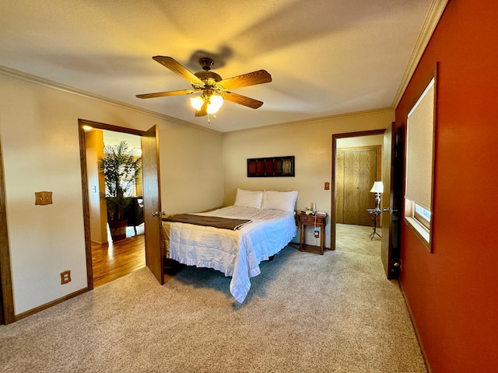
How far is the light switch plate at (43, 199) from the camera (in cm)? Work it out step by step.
Opposite edges: (35, 198), (52, 198)
Physical size: about 18.1 cm
Apparent size = 52 - 35 = 17 px
Focal length: about 210 px
Distance from the camera = focal length * physical size / apparent size = 210 * 18.1 / 17 = 223.6 cm
